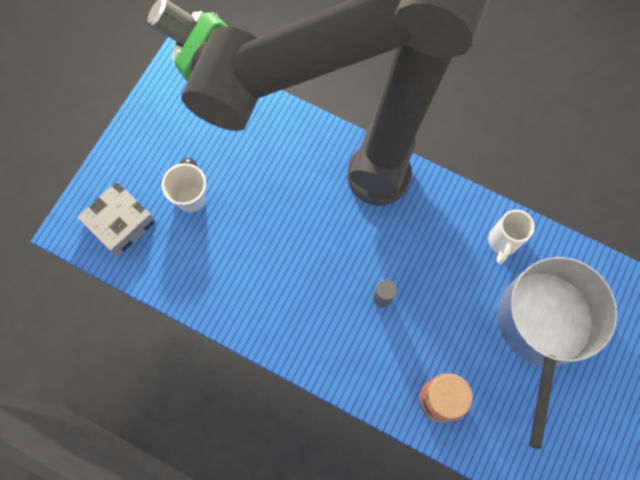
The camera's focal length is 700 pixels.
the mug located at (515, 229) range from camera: 4.8 ft
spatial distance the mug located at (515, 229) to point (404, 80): 1.8 ft
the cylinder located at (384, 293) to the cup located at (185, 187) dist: 1.6 ft
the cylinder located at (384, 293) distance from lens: 4.5 ft
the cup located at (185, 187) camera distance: 4.9 ft
